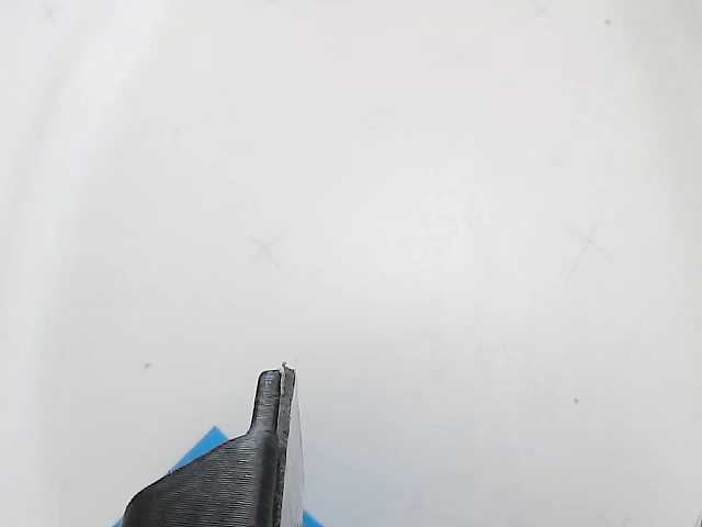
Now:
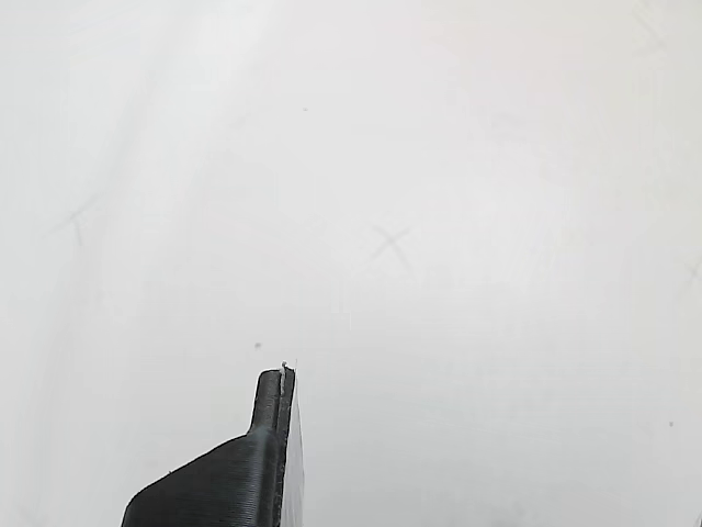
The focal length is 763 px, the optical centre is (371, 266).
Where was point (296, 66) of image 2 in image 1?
[175, 91]
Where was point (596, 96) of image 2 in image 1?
[478, 75]
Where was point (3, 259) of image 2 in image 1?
out of view
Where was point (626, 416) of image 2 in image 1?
[534, 400]
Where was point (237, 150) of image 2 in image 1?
[124, 182]
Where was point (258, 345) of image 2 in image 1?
[155, 367]
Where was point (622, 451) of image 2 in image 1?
[533, 437]
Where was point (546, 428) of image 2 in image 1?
[448, 421]
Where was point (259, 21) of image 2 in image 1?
[139, 52]
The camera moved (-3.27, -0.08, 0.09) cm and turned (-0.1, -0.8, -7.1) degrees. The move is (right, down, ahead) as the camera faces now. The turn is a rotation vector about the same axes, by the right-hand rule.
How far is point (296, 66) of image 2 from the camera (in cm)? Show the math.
Same point in image 1: (175, 91)
Lens distortion: too large to triangulate
Estimated depth ~ 26.0 cm
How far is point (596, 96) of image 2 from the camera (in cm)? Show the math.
Same point in image 1: (478, 75)
Lens distortion: too large to triangulate
Estimated depth ~ 26.4 cm
